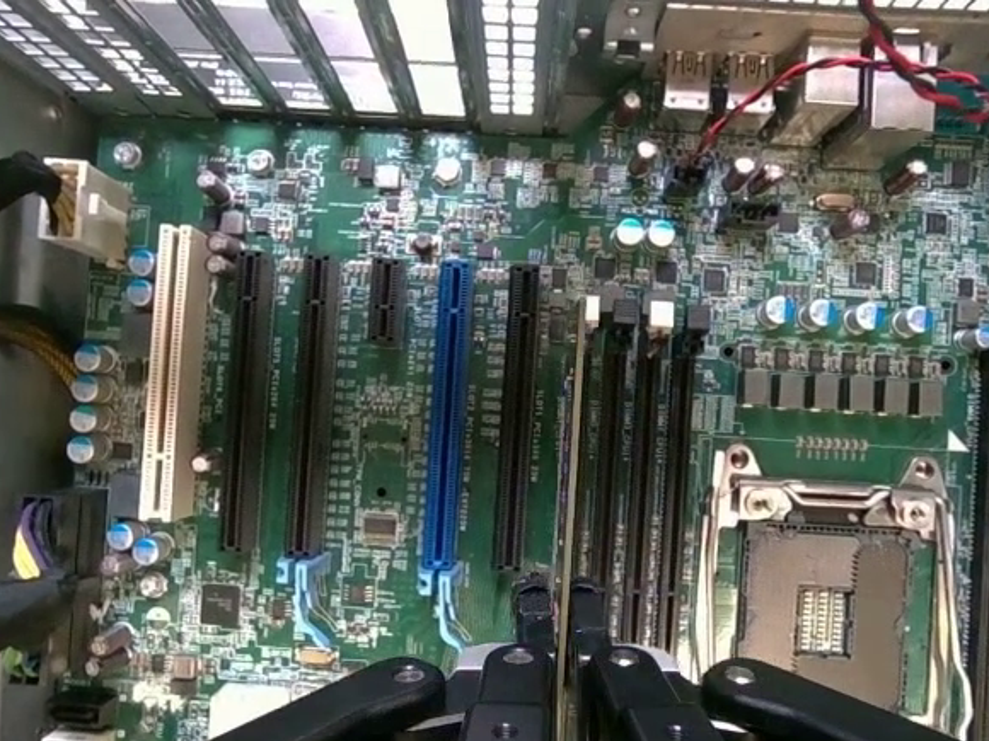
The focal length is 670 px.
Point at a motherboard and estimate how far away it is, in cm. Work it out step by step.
Position in the image: (432, 370)
Edge pixels: (70, 450), (975, 422)
Apparent size = √((975 − 70)² + (450 − 422)²) = 905 px
Physical size ≈ 27.1 cm
Depth = focal length × physical size ÷ apparent size = 670 × 27.1 ÷ 905 = 20.1 cm
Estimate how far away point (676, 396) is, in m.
0.20
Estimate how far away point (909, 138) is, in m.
0.18
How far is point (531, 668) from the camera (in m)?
0.11
